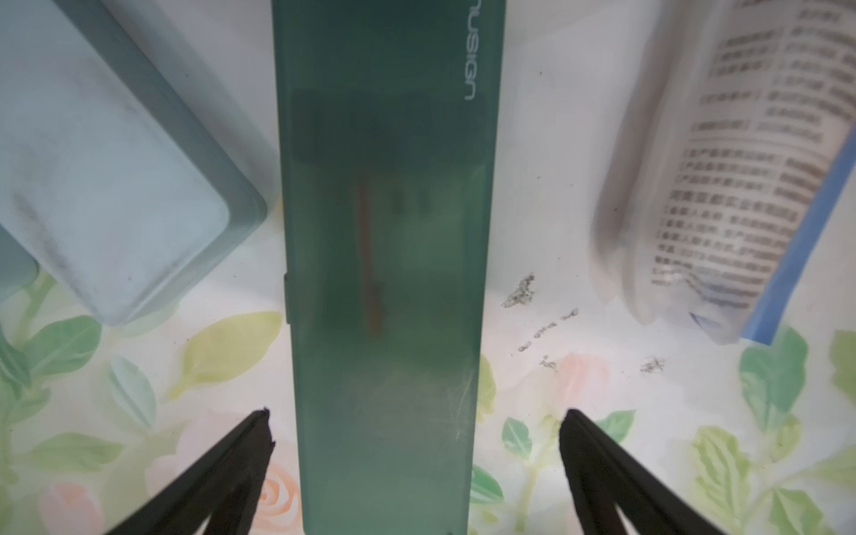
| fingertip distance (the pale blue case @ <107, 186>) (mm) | 124 |
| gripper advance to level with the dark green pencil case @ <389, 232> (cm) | 3.3 |
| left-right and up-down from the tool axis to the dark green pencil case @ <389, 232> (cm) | 1.0 to the left, 4.9 up |
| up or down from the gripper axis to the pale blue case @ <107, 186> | up |
